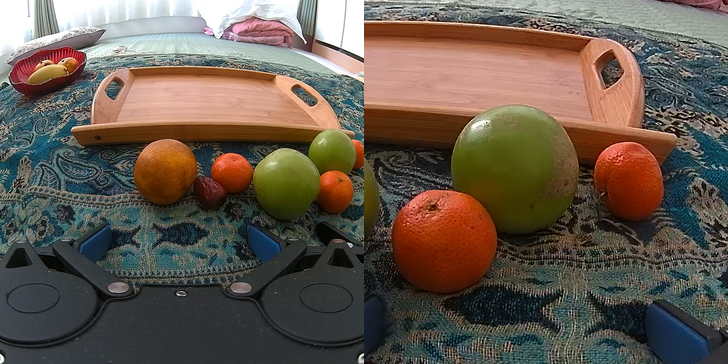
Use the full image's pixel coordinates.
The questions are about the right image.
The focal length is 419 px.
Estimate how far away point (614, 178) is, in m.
0.191
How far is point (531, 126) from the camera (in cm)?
17.6
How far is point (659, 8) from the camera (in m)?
0.986
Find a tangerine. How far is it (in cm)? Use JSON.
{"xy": [443, 240], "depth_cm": 14.5}
